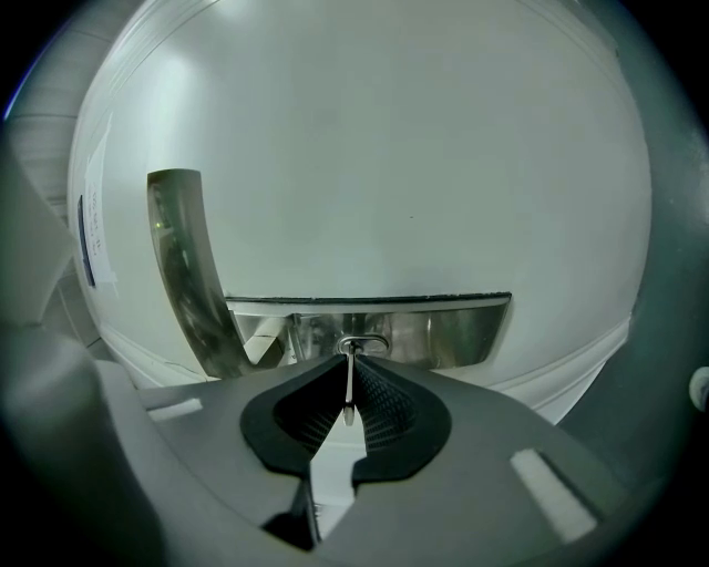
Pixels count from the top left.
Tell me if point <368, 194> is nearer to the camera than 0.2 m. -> Yes.
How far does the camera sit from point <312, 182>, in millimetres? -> 84 mm.
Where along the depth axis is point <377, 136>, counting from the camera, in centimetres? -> 7.5 cm.
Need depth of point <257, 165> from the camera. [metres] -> 0.081 m.
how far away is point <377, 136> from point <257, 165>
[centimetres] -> 7.1 cm.
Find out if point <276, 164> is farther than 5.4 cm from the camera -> Yes.
